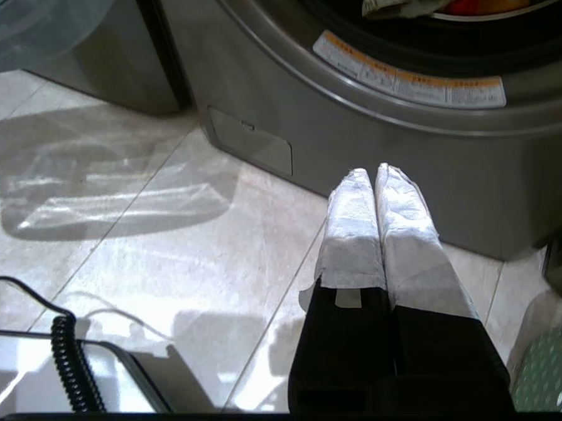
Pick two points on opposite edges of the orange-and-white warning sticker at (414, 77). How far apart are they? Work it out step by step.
True size ≈ 23.9 cm
Endpoints: (313, 50), (505, 102)
Size in pixels = √((505 - 313)² + (102 - 50)²) = 199 px
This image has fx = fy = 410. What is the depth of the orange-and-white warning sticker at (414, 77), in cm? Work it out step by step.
Depth = focal length · true size / size in pixels = 410 · 23.9 / 199 = 49.2 cm
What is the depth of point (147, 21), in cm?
62.7
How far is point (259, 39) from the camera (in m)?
0.497
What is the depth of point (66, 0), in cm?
41.2
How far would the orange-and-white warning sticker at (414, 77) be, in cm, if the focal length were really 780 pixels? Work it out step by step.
Depth = focal length · true size / size in pixels = 780 · 23.9 / 199 = 93.7 cm
